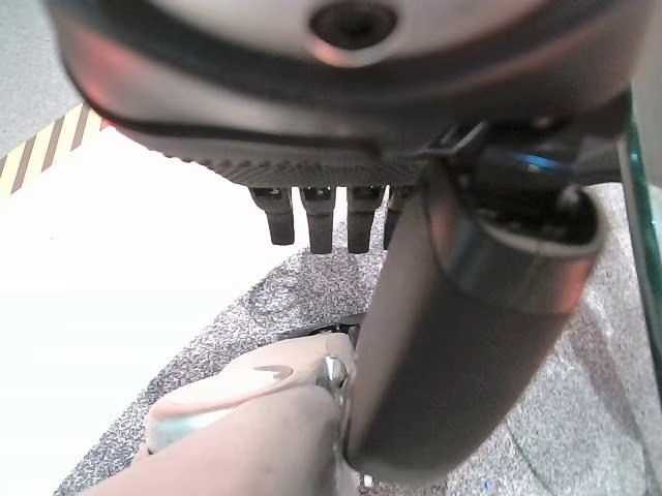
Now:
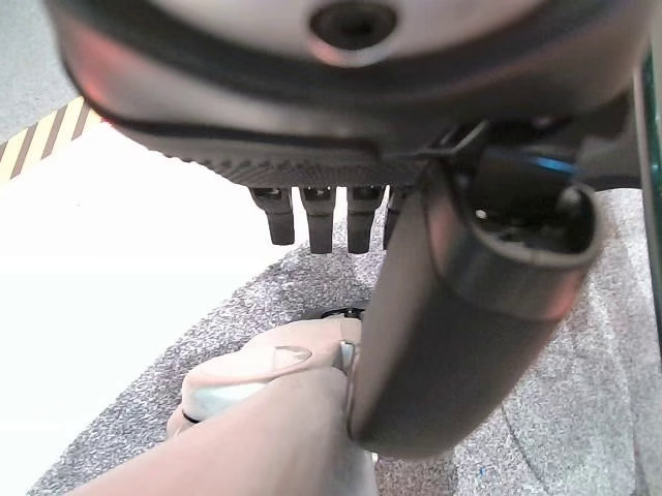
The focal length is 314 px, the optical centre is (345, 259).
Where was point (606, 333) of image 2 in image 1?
[605, 329]
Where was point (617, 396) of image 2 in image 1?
[620, 394]
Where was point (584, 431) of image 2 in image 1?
[590, 433]
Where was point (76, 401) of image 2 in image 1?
[58, 444]
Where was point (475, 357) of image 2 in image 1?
on the gripper
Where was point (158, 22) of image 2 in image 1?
on the gripper
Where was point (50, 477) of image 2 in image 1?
out of view
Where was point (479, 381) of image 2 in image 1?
on the gripper
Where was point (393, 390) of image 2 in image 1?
on the gripper
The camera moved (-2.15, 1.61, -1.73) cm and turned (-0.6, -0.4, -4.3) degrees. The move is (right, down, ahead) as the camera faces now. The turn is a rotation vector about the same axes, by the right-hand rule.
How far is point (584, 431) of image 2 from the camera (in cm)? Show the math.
In image 1: (590, 433)
Lens distortion: small
Without the rotation = (590, 433) rotated by (0.6, 0.4, 4.3) degrees = (578, 448)
Disparity in y = 448 - 431 = 17 px
Pixels from centre = 448 - 259 = 189 px
Depth = (focal length · move down - pixels from centre · move ahead) / disparity = (314 · 1.61 - 189 · (-1.73)) / 17 = (505.54 - (-326.97)) / 17 = 832.51 / 17 = 49.0 cm
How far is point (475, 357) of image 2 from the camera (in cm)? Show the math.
In image 1: it moves with the camera, so can't triangulate
Estimated depth ≈ 5.1 cm
